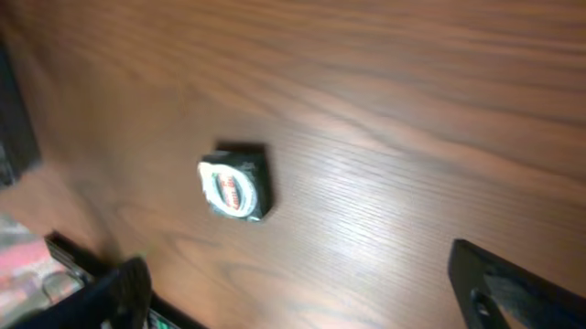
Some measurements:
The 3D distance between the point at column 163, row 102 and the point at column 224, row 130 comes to 0.08 m.
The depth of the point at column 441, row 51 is 0.18 m.
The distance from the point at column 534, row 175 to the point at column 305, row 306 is 0.26 m.
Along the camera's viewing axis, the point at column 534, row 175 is 0.18 m out.
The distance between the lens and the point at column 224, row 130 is 0.28 m.
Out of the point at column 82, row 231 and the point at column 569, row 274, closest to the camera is the point at column 569, row 274.
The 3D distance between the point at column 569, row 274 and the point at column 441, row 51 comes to 0.17 m.
